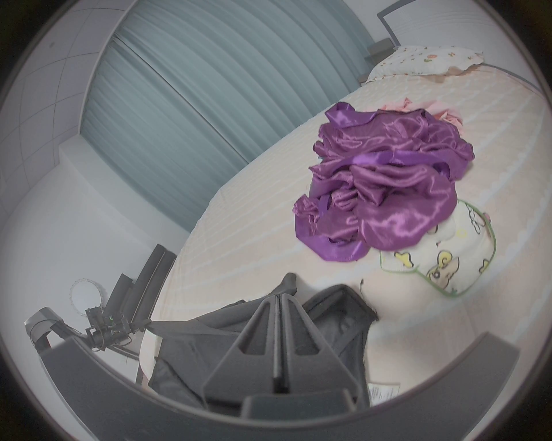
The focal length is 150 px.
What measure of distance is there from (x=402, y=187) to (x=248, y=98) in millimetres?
1459

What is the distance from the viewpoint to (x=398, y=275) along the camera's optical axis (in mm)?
131

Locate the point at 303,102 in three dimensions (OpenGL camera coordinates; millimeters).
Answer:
(243, 1029, -1083)

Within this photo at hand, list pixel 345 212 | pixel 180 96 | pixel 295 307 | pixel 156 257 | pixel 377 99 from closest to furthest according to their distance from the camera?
1. pixel 295 307
2. pixel 345 212
3. pixel 377 99
4. pixel 180 96
5. pixel 156 257

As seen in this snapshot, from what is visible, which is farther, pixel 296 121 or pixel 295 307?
pixel 296 121

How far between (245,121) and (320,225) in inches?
55.66

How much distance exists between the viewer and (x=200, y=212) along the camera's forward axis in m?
2.036

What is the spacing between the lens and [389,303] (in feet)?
0.394

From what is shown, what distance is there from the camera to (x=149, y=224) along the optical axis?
1.792m

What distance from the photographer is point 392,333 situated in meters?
0.099

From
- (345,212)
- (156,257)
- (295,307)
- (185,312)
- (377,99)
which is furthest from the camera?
(156,257)

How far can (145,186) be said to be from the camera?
1.658m

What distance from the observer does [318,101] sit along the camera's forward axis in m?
1.064

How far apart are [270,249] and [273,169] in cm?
44.0

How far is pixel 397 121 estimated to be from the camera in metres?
0.167

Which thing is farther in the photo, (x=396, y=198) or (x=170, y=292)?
(x=170, y=292)

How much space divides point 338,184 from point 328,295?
0.126 metres

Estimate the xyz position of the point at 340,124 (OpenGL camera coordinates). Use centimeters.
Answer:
(12.4, 18.4, -24.2)

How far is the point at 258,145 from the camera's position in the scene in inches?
53.42

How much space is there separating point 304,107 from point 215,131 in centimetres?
87.5

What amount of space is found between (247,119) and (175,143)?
0.870 m

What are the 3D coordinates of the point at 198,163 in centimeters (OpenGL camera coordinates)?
(-87.7, 64.7, -151.1)

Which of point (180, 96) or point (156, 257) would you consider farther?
point (156, 257)
